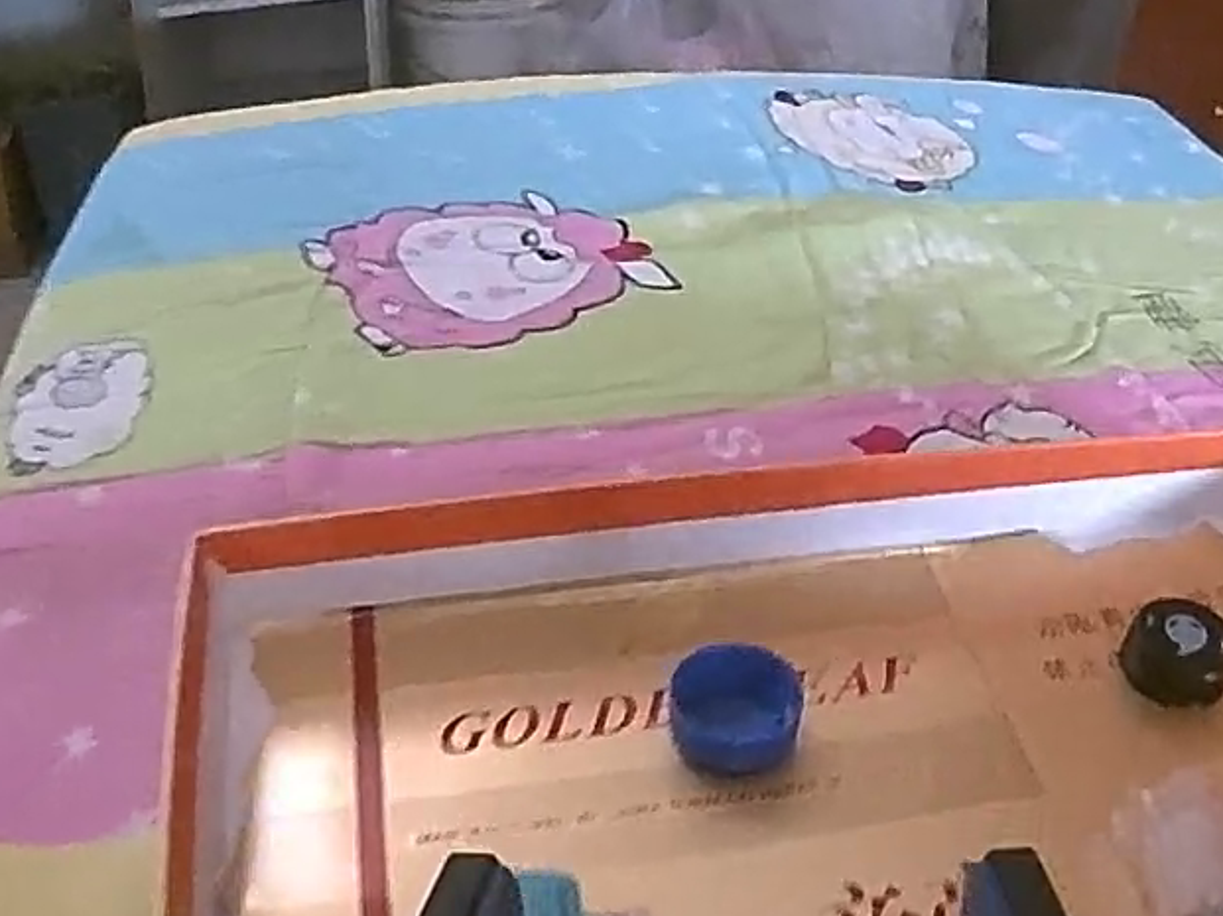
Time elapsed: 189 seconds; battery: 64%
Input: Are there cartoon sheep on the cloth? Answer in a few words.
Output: Yes, there are.
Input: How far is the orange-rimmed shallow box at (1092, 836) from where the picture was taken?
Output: 10.3 inches
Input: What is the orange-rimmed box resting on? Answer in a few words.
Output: The colorful striped cloth
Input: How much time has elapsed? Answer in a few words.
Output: 189 seconds
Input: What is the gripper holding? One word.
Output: Nothing
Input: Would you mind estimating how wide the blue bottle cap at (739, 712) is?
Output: 1.2 inches
